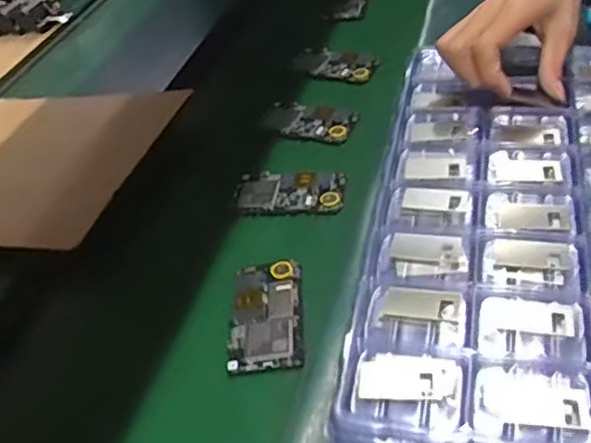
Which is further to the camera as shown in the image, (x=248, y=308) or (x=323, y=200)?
(x=323, y=200)

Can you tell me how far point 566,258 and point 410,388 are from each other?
132mm

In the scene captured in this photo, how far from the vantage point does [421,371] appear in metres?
0.36

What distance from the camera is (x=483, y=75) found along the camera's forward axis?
0.52m

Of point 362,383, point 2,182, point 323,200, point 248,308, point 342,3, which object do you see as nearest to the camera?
point 362,383

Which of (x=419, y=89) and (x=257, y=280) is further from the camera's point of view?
(x=257, y=280)

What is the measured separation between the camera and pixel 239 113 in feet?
3.62

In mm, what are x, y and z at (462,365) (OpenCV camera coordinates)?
(90, 78, 352)

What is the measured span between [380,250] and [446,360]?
97 mm

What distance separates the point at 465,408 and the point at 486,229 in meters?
0.13

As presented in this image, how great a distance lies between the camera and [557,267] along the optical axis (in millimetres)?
396

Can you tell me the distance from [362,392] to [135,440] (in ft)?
1.10

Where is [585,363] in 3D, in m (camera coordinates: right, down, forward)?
(0.151, 0.074, 0.339)

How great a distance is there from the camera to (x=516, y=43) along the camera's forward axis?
58.3 cm

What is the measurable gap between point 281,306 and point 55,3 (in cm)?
88.0

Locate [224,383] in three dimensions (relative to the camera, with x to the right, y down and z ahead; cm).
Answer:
(-6.2, 14.1, 57.5)

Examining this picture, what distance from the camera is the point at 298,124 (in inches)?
32.51

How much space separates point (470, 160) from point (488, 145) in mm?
23

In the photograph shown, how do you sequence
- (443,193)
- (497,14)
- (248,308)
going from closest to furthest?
(443,193) < (497,14) < (248,308)

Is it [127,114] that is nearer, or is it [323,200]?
[323,200]

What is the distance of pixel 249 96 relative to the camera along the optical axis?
1090mm

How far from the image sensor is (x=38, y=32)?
3.834 ft

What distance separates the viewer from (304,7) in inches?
40.65
